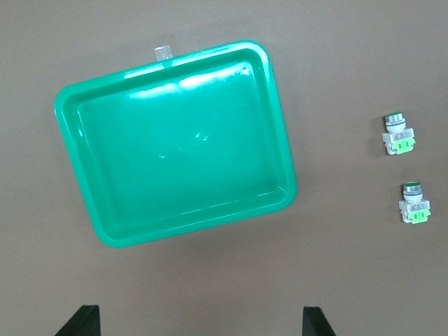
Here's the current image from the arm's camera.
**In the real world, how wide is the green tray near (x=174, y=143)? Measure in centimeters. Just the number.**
33.1

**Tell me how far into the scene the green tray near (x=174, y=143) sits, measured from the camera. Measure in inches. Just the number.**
21.8

